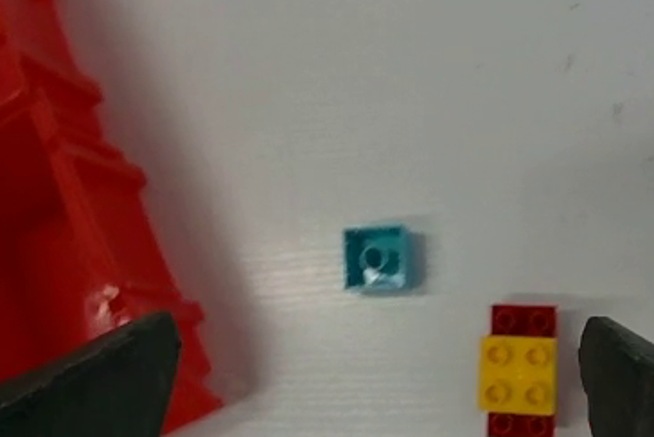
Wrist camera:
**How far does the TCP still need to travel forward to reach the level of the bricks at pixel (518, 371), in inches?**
3.0 inches.

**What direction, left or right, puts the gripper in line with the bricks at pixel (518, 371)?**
Right.

